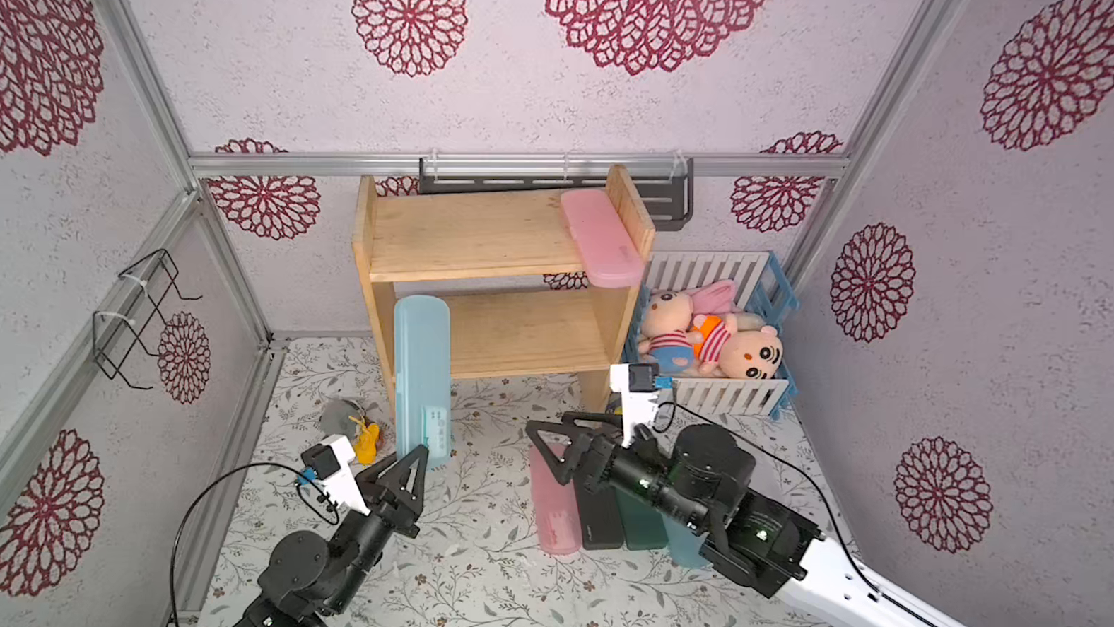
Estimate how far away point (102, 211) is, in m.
0.765
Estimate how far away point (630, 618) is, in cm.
83.6
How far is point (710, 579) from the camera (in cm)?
87.8
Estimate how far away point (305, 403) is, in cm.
111.9
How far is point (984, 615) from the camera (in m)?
0.724
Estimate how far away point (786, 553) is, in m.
0.491
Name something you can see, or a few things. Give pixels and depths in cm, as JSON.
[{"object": "dark grey pencil case", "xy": [600, 505], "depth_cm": 94.3}, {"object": "pink rabbit plush doll", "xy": [669, 316], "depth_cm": 107.0}, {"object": "cartoon boy plush doll", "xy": [720, 346], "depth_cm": 105.4}]
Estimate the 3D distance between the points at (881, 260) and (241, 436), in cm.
124.7
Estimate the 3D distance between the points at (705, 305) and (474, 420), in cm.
55.8
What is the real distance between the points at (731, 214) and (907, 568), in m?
0.704
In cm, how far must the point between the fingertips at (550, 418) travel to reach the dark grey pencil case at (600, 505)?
37.2
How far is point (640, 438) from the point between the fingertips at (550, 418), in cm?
10.9
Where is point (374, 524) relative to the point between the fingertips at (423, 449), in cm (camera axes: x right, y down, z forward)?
-4.6, 7.6, -6.7
